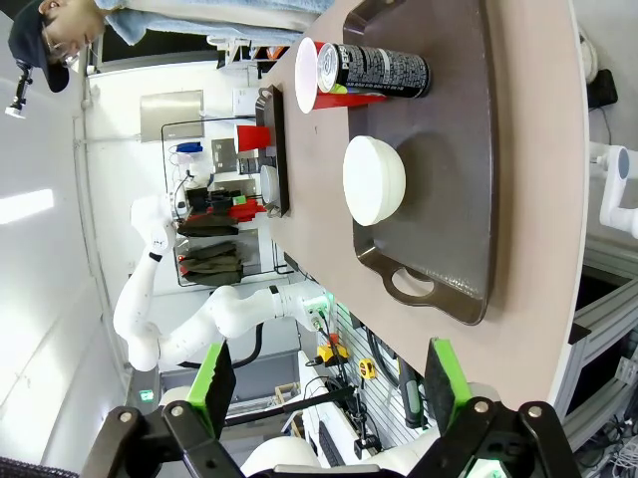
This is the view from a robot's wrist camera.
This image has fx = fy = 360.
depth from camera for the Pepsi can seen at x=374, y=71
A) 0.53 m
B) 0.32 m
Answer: B) 0.32 m
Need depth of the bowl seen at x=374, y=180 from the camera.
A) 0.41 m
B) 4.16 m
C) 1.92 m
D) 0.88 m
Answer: A) 0.41 m
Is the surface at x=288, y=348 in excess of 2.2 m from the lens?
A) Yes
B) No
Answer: A) Yes
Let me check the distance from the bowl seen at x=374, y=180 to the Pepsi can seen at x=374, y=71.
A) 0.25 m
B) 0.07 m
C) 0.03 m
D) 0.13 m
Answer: D) 0.13 m
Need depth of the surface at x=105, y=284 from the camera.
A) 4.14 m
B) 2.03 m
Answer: A) 4.14 m
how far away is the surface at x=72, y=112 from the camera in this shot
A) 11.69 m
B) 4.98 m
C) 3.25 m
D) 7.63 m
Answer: C) 3.25 m
